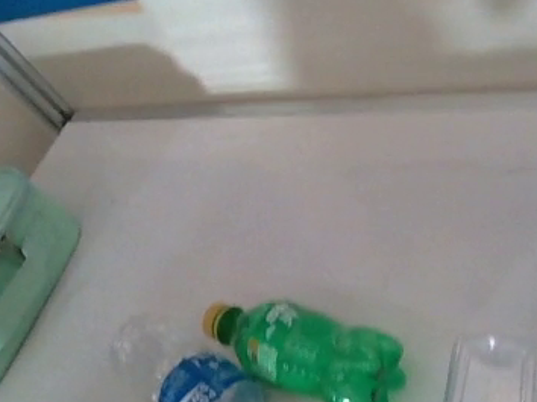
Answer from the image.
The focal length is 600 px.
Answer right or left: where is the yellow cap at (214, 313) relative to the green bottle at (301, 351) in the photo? left
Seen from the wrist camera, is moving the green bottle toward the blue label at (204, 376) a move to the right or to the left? left
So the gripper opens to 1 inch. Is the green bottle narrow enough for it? no
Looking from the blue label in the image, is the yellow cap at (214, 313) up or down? up
